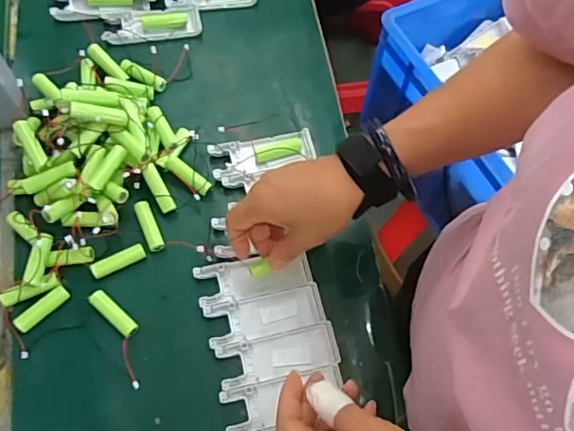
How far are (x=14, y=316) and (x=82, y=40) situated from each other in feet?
1.054

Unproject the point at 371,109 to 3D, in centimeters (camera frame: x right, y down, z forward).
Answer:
(13.7, -16.8, 84.6)

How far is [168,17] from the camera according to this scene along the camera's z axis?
2.056ft

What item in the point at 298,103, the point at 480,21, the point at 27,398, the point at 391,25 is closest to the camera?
the point at 27,398

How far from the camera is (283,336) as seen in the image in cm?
46.3

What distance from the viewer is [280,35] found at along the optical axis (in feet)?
2.052

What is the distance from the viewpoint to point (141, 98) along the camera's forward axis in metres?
0.564

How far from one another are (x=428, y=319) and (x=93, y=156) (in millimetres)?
339

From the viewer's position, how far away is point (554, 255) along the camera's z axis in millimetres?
200

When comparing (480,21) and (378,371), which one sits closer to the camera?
(378,371)

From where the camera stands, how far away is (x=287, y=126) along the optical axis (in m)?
0.555

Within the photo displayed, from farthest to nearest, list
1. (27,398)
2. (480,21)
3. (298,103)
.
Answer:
(480,21), (298,103), (27,398)

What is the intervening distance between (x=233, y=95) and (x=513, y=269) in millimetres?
426

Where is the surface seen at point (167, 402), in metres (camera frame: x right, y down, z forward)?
(-0.103, 0.162, 0.440)

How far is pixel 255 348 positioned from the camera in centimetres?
45.7

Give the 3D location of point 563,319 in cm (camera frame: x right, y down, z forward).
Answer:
(10.9, 4.1, 19.3)

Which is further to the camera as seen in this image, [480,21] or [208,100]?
[480,21]

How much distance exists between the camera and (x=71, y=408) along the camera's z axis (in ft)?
1.425

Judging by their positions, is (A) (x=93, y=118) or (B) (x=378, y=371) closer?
(B) (x=378, y=371)

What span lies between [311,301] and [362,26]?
132.9cm

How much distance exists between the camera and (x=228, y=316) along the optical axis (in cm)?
47.2

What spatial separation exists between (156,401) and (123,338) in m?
0.064

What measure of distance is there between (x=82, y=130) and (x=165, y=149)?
7.5cm
